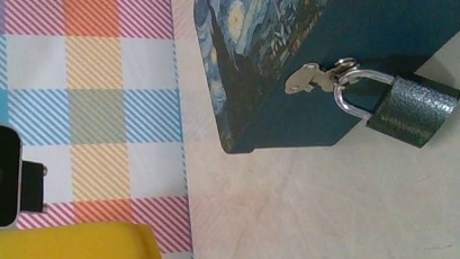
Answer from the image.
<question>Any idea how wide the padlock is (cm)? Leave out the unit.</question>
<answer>2.7</answer>
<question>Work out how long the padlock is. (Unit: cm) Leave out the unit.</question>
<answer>5.0</answer>
